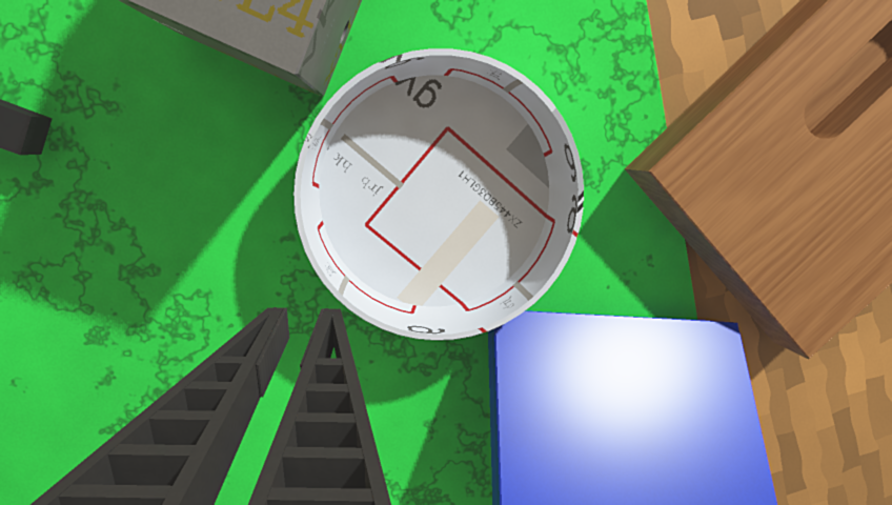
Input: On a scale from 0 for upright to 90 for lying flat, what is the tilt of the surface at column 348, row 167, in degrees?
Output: 90
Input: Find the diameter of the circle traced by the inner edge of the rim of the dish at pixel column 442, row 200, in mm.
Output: 84
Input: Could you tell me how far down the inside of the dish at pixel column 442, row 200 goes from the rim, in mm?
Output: 20
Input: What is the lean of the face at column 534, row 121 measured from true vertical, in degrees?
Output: 17
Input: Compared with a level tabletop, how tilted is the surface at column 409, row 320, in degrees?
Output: 82
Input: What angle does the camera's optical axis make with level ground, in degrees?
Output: 78
